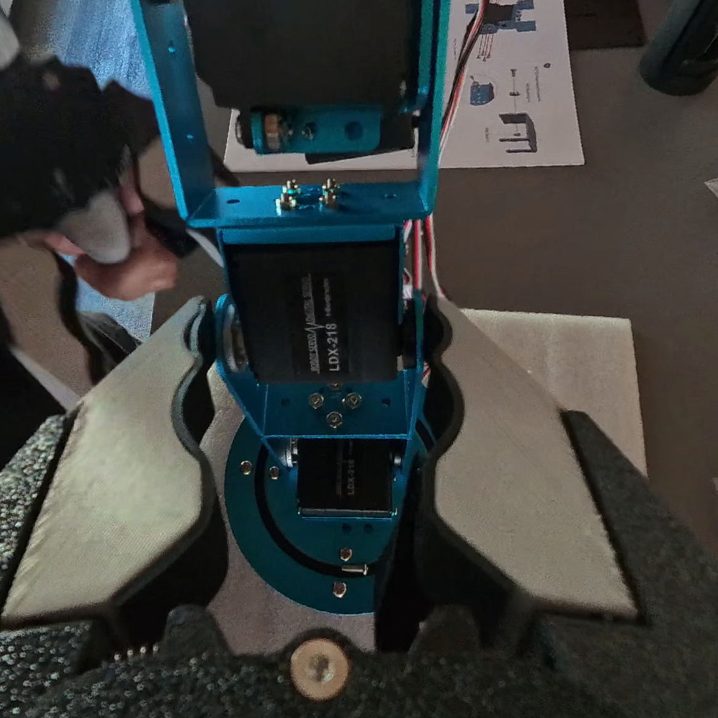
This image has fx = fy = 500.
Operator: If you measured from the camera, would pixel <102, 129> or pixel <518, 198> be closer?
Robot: pixel <102, 129>
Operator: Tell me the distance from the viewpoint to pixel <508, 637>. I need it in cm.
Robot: 6.8 cm
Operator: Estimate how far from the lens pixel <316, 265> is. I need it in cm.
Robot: 11.2 cm
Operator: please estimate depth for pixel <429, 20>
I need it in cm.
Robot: 8.6 cm
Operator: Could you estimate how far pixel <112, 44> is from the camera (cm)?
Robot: 198.5 cm
